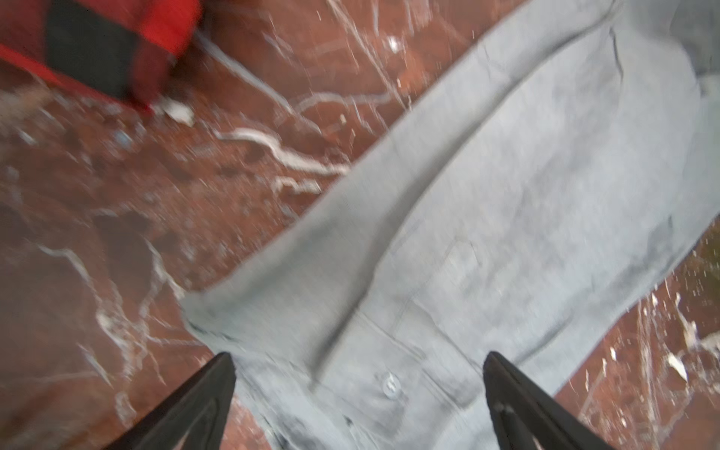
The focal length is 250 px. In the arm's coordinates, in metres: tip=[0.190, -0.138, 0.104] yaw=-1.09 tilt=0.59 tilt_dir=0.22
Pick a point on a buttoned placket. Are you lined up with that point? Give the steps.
Buttoned placket: at (389, 383)
Where the gripper would land: (333, 310)
Gap right in the picture ≈ 0.043 m
Gap up in the picture ≈ -0.054 m
Picture right, in the arm's axes = (cos(yaw), sin(yaw)) = (cos(-1.09), sin(-1.09)) = (0.462, -0.887)
Picture up, in the arm's axes = (-sin(yaw), cos(yaw)) = (0.887, 0.462)
Move = gap right × picture right + gap up × picture up = 0.043 × (0.462, -0.887) + (-0.054) × (0.887, 0.462) = (-0.028, -0.063) m
New position = tip + move = (0.190, -0.138) + (-0.028, -0.063) = (0.162, -0.201) m
Distance to move = √((-0.028)² + (-0.063)²) = 0.069 m
Lined up (within 0.02 m)? 0.069 ≥ 0.02, so no
